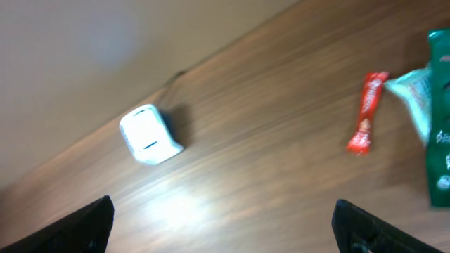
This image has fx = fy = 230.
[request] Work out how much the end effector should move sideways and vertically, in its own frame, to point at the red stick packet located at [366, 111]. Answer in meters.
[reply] Go 0.255 m to the right and 0.073 m down.
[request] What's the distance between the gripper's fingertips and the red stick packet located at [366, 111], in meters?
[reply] 0.407 m.
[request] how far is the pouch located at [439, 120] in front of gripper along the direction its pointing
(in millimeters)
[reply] Roughly 250 mm ahead of the tips.
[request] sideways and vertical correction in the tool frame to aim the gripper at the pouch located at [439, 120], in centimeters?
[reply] To center the pouch located at [439, 120] on the tool axis, the gripper moves 33.0 cm to the right and 6.5 cm down.
